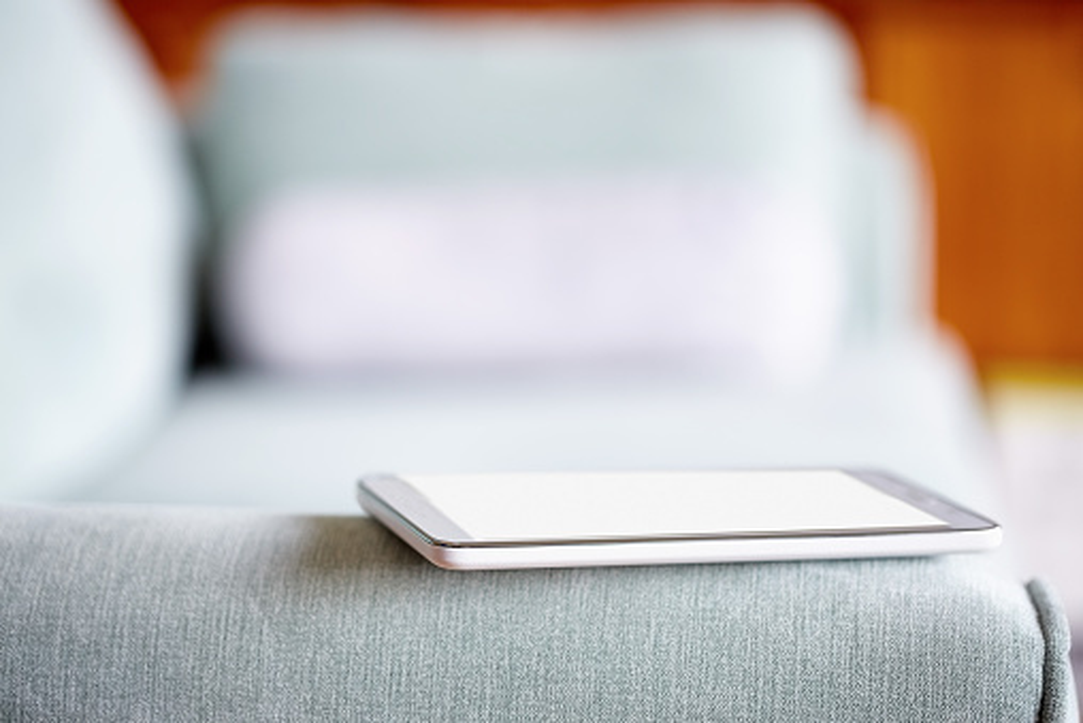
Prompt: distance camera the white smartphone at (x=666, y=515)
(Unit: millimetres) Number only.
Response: 482

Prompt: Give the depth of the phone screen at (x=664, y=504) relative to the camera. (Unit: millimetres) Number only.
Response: 492

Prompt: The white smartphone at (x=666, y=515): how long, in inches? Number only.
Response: 5.8

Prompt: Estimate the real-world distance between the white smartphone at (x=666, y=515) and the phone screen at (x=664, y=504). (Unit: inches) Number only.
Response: 0.4

